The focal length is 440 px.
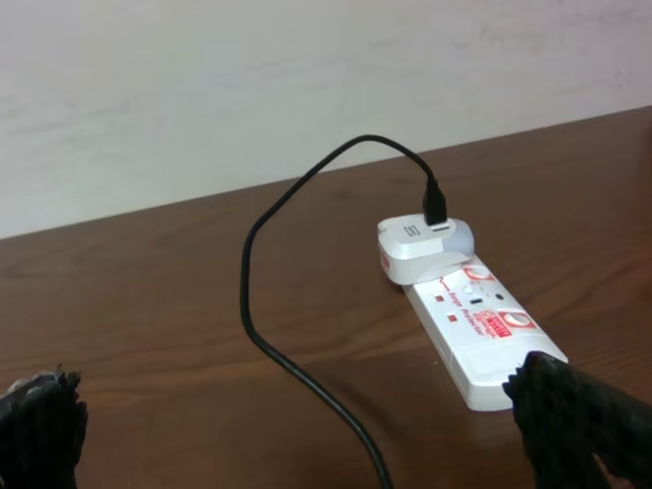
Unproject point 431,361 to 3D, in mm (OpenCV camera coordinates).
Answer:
(72, 81, 314)

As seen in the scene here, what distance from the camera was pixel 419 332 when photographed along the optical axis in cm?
33.9

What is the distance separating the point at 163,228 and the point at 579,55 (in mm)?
576

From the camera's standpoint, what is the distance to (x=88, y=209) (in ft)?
1.907

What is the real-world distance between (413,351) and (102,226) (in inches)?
17.79

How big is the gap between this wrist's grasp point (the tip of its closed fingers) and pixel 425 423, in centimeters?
20.5

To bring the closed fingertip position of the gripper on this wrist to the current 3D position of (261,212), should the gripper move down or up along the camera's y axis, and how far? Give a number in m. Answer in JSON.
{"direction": "up", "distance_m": 0.074}

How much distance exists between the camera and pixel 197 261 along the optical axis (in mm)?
466

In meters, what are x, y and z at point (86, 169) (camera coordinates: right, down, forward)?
(-0.318, -0.100, 0.554)

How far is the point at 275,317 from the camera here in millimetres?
372

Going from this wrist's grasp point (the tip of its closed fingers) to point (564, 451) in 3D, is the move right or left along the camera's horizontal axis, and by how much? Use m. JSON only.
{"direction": "right", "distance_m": 0.054}

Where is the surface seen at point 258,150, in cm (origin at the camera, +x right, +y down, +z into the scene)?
(-9.1, -12.6, 58.1)

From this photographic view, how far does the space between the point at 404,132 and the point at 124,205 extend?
396mm

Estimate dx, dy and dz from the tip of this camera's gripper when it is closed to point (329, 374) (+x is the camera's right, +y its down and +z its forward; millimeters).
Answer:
(11, 57, 220)

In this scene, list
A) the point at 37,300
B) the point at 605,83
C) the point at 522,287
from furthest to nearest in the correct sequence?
the point at 605,83 → the point at 37,300 → the point at 522,287

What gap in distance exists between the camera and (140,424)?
29.5 centimetres

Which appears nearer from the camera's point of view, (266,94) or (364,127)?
(266,94)

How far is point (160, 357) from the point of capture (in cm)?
34.7

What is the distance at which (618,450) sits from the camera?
0.070 meters

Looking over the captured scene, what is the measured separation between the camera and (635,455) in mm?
68

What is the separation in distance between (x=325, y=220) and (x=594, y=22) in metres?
0.423

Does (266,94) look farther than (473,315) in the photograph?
Yes

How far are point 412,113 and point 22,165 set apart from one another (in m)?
0.516

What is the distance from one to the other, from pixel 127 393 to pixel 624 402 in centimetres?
32.8

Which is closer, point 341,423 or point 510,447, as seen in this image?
point 510,447

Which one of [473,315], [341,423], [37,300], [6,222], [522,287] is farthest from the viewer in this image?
[6,222]

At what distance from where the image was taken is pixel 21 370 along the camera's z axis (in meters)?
0.354
